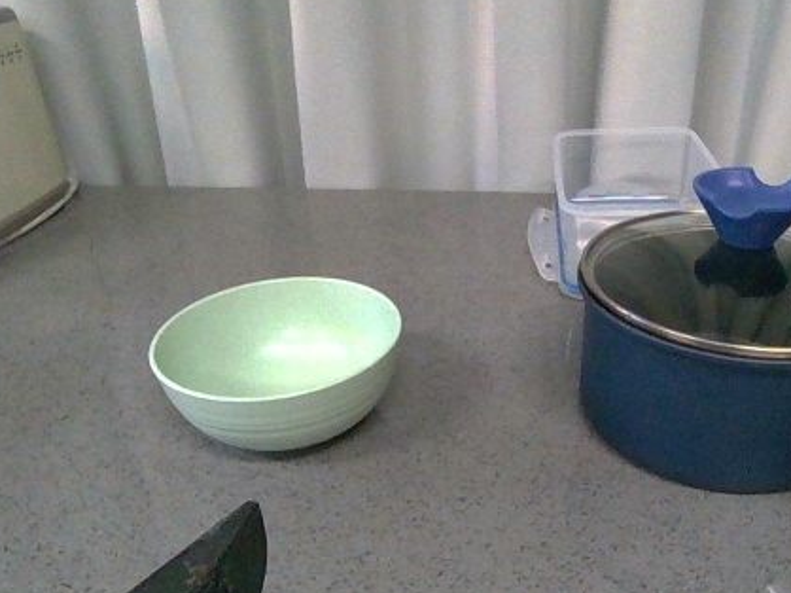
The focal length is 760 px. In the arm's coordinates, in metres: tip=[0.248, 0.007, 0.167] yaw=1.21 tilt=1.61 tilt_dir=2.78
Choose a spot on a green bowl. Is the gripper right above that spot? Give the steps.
Green bowl: at (273, 364)
Spot straight below the gripper: below the image
Gap right in the image ≈ -0.152 m
Gap up in the image ≈ 0.330 m
Image right, in the arm's axes = (cos(yaw), sin(yaw)) = (cos(1.21), sin(1.21)) = (0.353, 0.936)
Image up, in the arm's axes = (-sin(yaw), cos(yaw)) = (-0.936, 0.353)
Move = gap right × image right + gap up × image up = -0.152 × (0.353, 0.936) + 0.330 × (-0.936, 0.353) = (-0.363, -0.026) m
New position = tip + move = (0.248, 0.007) + (-0.363, -0.026) = (-0.115, -0.019) m
Distance to move = √((-0.363)² + (-0.026)²) = 0.364 m
Lined up (within 0.02 m)? 0.364 ≥ 0.02, so no
